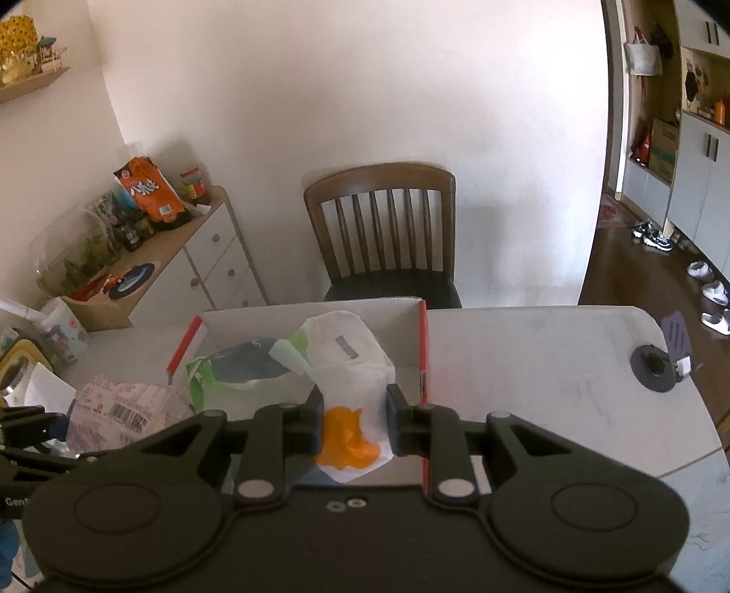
Give an estimate of the distance between the snack packet near column 113, row 410 and the sideboard near column 215, row 255. Use cm. -> approx. 89.4cm
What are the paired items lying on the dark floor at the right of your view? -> Shoes
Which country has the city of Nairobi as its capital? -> Kenya
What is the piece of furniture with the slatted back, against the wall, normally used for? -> It is normally used for sitting on.
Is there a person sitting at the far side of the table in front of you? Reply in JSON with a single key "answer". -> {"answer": "no"}
